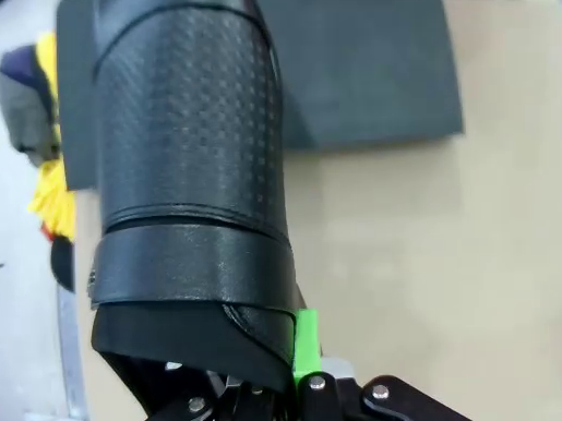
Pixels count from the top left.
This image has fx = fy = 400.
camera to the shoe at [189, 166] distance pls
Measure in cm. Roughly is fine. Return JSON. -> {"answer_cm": 11}
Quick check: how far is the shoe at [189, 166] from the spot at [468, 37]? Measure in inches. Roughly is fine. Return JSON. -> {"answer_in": 18}
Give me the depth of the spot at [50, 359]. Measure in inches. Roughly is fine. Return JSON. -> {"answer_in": 57}
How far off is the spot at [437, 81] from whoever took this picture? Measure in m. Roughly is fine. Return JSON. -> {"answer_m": 0.34}
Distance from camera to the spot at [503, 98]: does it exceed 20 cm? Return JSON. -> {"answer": true}
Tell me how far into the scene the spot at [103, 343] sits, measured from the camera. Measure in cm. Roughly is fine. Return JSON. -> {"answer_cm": 10}
